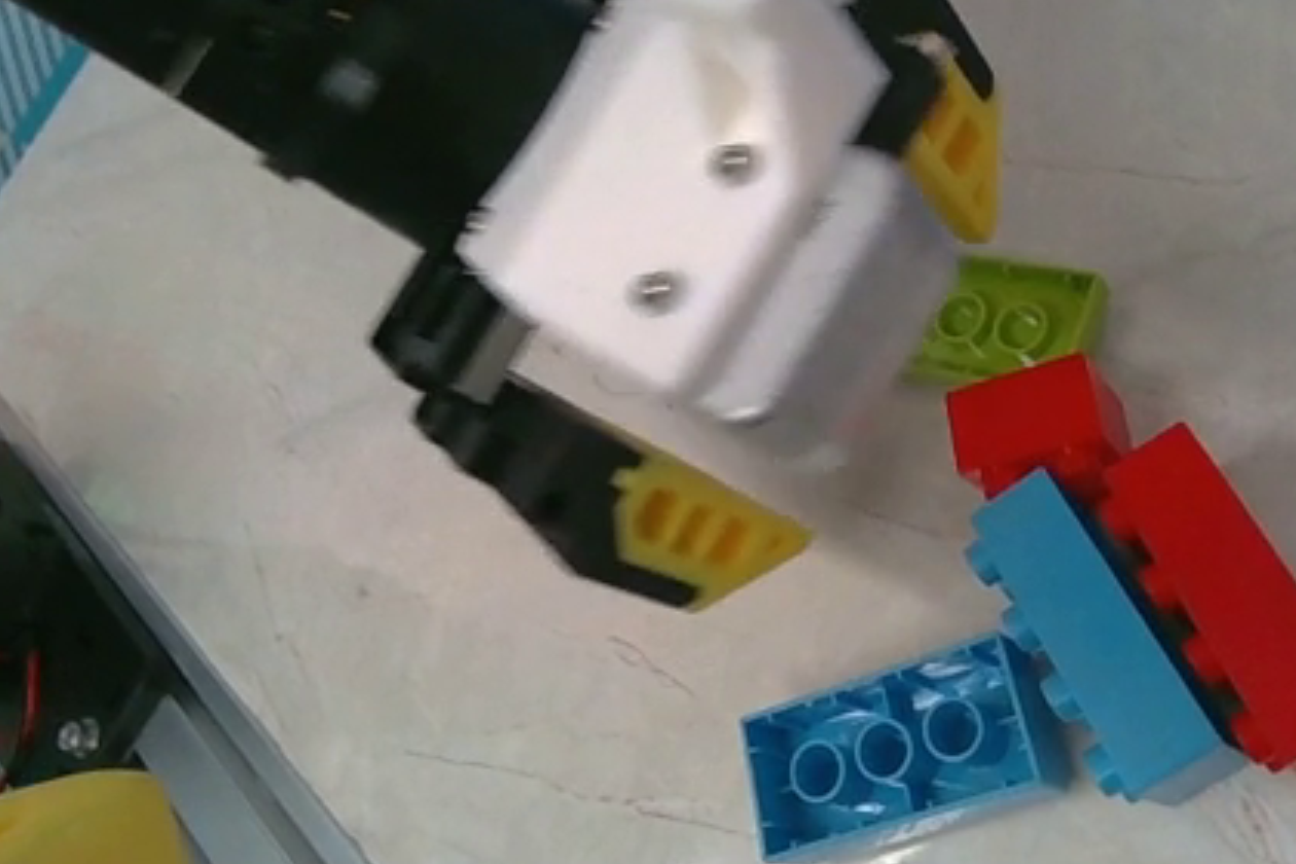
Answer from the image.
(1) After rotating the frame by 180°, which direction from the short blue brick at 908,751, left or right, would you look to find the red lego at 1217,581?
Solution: left
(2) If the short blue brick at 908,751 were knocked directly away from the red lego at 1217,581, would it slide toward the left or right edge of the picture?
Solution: left
